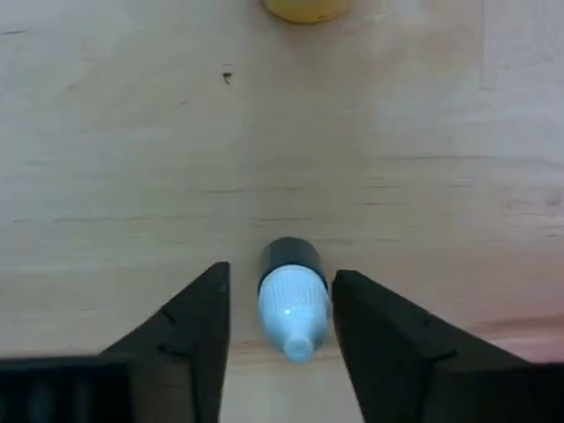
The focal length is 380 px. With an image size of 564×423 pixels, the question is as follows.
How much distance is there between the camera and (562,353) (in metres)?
0.162

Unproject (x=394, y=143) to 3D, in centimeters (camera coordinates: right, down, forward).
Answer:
(3.9, -2.4, 13.8)

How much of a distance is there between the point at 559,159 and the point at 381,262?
74mm

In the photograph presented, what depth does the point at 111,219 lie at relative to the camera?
0.439 ft

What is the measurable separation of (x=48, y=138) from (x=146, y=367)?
11.1cm

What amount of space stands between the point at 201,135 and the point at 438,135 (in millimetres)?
84

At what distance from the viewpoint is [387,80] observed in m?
0.133

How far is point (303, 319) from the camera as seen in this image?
0.090m

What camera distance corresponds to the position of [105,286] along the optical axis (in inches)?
5.46

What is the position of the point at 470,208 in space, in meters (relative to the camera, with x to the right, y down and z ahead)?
(0.069, -0.001, 0.146)

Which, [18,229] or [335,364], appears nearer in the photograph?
[18,229]

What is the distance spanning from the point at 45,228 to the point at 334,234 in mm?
106

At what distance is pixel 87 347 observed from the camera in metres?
0.144

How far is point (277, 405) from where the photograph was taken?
156 millimetres

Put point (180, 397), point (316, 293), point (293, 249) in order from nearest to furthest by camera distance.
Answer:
point (180, 397)
point (316, 293)
point (293, 249)

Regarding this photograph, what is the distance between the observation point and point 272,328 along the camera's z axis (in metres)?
0.092

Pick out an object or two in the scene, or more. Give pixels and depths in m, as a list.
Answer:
- pale blue cap [291, 301]: 0.093 m

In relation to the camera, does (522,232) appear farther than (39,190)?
Yes
